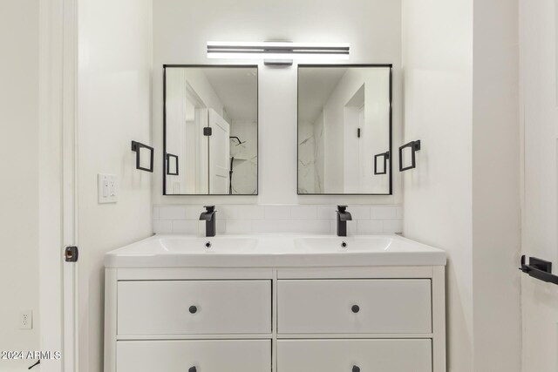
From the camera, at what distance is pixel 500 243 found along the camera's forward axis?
1084 millimetres

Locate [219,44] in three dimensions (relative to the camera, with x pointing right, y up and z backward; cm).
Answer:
(-37, 87, -177)

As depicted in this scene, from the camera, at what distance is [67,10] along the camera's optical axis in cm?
105

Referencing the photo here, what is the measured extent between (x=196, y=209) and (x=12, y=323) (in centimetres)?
122

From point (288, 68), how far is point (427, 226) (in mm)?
1235

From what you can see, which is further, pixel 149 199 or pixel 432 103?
pixel 149 199

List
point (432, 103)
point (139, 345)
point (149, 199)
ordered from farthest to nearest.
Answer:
1. point (149, 199)
2. point (432, 103)
3. point (139, 345)

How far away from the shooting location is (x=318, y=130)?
179cm

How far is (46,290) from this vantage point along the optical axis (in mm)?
1052

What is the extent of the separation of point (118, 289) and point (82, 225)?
32 cm

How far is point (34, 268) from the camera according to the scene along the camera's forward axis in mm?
1648

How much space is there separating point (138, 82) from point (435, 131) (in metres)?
1.59

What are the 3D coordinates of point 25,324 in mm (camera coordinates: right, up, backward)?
(-1463, -801, -1661)

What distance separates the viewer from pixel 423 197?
152 cm

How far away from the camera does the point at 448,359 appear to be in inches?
48.8

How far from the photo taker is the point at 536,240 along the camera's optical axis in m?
1.01

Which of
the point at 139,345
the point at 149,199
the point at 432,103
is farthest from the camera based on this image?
the point at 149,199

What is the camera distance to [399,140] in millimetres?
1808

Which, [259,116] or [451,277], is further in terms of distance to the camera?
[259,116]

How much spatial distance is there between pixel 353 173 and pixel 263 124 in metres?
0.64

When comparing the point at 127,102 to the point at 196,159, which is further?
the point at 196,159

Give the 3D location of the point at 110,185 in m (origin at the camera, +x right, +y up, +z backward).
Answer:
(-0.76, 0.00, -1.30)

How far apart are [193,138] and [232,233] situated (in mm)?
642
